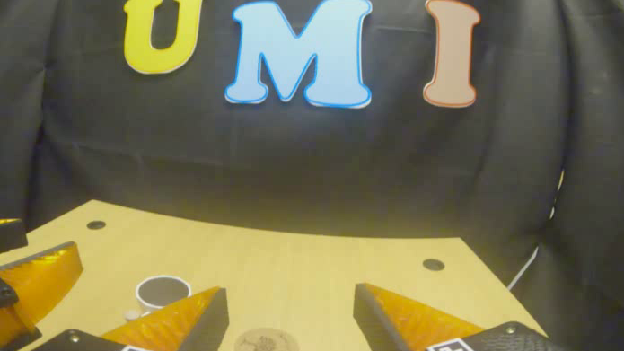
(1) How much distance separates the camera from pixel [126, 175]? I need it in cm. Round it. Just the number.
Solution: 72
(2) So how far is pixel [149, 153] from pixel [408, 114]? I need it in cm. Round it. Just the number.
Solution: 68
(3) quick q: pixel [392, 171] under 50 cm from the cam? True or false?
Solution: false
